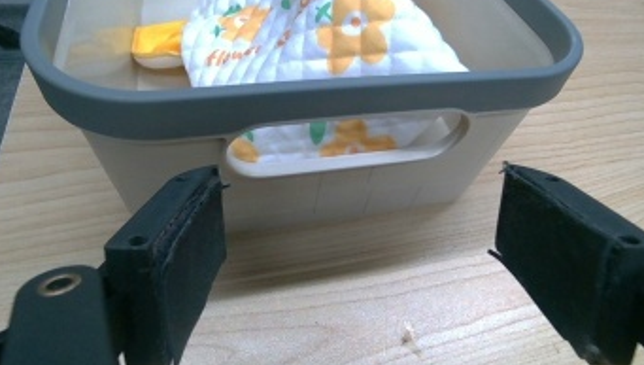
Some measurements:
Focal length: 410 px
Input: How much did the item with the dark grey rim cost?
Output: Can't tell from the photo
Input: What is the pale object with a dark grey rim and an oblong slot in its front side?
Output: It is an open plastic storage bin.
Input: What's the distance from my viewpoint to the white quilted cloth at x=325, y=27? Roughly is fine.
Output: 147 millimetres
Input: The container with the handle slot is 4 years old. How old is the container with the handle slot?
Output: The container is 4 years old.
Input: Is the spot at x=491, y=280 farther from the camera than the spot at x=180, y=208? (yes/no)
Output: Yes
Input: How far does the spot at x=346, y=131 lie from the point of view of this shot? Roughly is fine.
Output: 155 millimetres
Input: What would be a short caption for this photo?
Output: Flowered quilted fabric in a plastic bin
